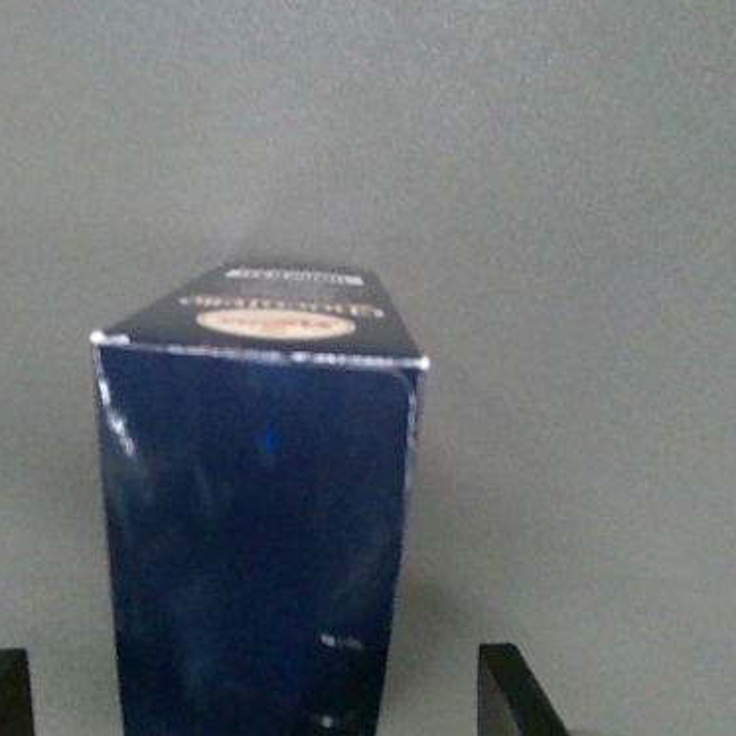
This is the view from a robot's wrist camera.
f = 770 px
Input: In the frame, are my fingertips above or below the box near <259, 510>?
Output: Below.
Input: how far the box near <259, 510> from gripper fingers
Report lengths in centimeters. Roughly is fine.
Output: Around 7 cm.
